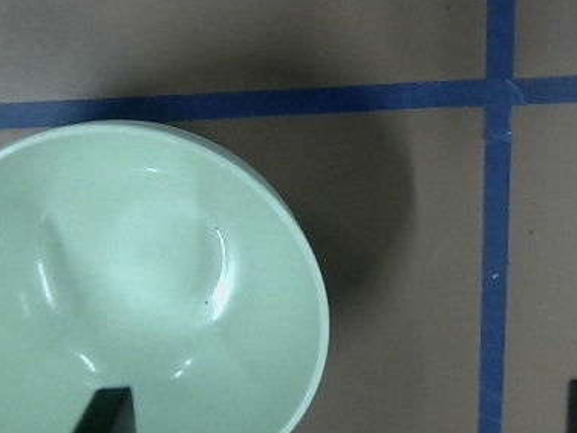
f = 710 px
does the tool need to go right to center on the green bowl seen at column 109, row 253 No.
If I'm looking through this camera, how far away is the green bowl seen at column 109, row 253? Its depth is about 28.0cm.
